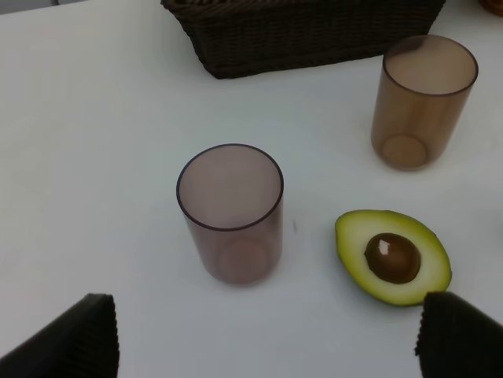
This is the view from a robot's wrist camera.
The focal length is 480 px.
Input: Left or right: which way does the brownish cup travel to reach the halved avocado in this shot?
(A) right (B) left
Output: (A)
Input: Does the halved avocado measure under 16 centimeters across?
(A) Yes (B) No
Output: (A)
